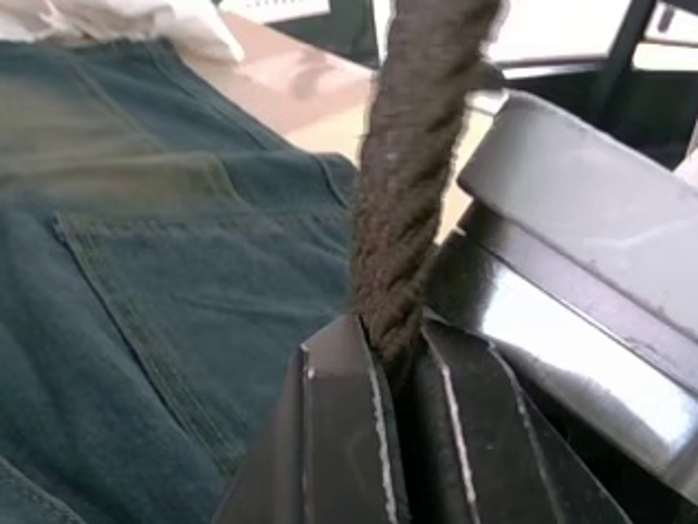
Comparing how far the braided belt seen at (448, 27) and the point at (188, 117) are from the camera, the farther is the point at (188, 117).
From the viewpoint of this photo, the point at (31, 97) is 43.0 centimeters away.
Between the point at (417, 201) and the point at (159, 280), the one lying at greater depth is the point at (159, 280).
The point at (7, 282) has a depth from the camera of 28.1 centimeters.
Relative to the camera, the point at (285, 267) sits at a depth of 35.4 centimeters.
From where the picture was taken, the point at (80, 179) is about 36.4 centimeters away.
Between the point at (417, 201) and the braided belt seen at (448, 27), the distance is 1.6 centimeters.
